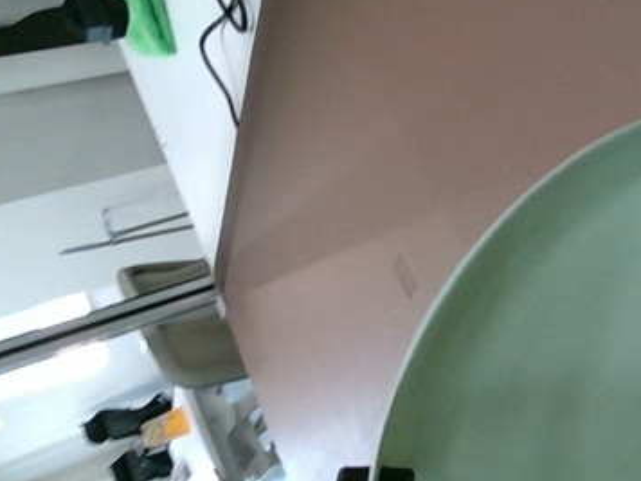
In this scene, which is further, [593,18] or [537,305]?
[593,18]

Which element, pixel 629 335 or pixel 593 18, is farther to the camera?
pixel 593 18

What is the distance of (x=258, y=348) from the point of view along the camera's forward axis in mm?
1033

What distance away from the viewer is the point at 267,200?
765 mm

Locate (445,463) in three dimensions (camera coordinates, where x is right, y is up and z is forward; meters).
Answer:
(0.029, -0.051, 0.156)

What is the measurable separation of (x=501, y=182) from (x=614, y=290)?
0.220 metres

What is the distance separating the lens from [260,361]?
1.046 metres

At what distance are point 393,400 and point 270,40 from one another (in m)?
0.517

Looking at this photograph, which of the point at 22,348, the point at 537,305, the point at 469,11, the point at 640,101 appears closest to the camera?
the point at 537,305

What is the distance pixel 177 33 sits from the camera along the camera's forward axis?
35.58 inches

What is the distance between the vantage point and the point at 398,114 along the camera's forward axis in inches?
17.64

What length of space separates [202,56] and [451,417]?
74.4 cm

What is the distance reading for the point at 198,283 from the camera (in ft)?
3.895

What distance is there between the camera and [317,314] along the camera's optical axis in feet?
2.373

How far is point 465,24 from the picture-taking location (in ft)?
1.165

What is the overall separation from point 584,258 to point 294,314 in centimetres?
66.3

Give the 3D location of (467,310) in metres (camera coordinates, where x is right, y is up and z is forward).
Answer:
(0.031, -0.015, 0.145)

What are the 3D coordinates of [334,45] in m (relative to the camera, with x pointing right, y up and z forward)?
(0.011, 0.140, 0.506)

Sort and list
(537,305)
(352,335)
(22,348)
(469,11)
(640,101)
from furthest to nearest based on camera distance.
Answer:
(22,348) → (352,335) → (469,11) → (640,101) → (537,305)

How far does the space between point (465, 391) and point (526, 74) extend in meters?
0.214

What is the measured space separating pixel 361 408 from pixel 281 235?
0.199 meters

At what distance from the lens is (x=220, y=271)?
111.3 cm

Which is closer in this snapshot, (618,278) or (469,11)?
(618,278)
